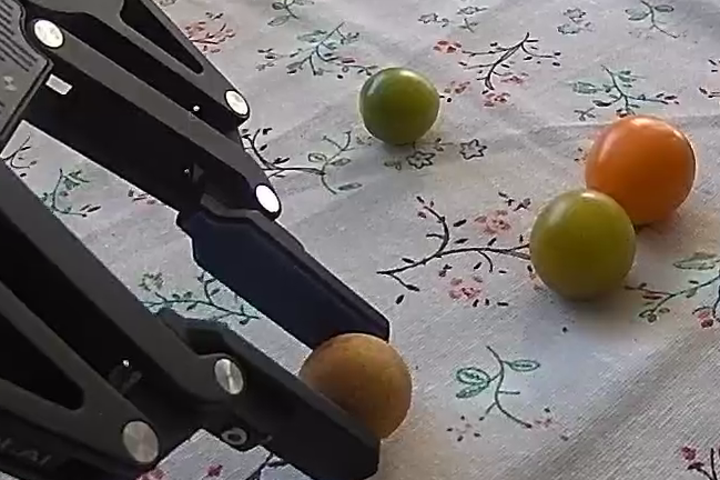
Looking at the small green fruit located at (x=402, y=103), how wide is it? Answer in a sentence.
It's about 2.7 centimetres across.
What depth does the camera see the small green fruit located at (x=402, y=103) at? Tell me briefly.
Maybe 26.6 centimetres.
